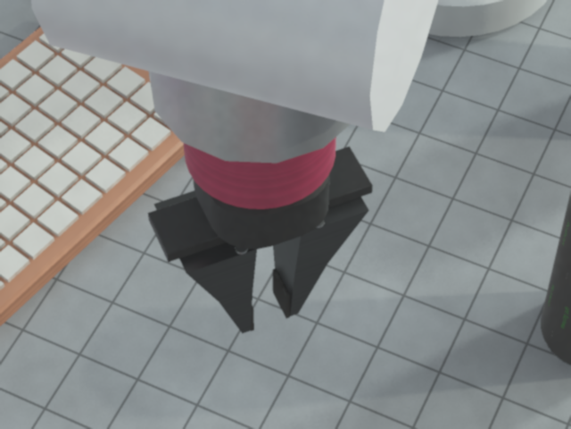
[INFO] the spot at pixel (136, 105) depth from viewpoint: 849 mm.
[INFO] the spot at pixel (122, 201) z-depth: 813 mm.
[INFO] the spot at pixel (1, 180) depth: 816 mm.
